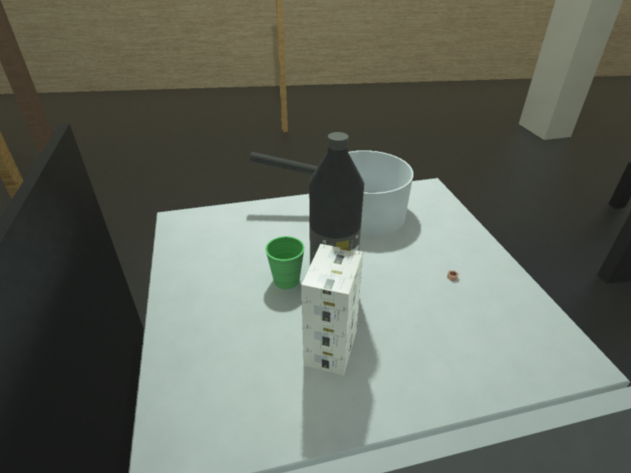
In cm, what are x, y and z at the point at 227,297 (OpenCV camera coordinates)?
(-16.4, 11.3, 79.8)

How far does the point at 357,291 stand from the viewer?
63.7 centimetres

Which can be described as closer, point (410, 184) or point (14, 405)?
point (14, 405)

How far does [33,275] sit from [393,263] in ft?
2.05

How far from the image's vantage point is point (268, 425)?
0.60 m

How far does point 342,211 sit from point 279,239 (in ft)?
0.65

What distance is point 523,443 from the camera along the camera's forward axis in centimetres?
40.0

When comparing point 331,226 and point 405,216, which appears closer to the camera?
point 331,226

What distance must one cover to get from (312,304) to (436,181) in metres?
0.69

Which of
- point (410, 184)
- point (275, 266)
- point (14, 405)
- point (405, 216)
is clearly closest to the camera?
point (14, 405)

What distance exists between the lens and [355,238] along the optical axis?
705 millimetres

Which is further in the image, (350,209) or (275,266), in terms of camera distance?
(275,266)

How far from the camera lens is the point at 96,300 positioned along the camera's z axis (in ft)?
2.89

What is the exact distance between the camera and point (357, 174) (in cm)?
65.4

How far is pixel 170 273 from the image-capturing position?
0.85 meters

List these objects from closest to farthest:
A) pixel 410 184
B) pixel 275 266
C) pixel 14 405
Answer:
pixel 14 405
pixel 275 266
pixel 410 184

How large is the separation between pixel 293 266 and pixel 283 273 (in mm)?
24

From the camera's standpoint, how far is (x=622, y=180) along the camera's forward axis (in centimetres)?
234.2

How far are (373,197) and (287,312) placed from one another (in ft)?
0.98

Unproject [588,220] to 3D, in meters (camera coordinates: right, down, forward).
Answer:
(1.496, -0.087, 2.321)

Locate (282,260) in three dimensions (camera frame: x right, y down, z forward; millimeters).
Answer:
(-59, 43, 757)

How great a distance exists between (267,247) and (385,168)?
407mm

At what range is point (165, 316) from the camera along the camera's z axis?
0.76m
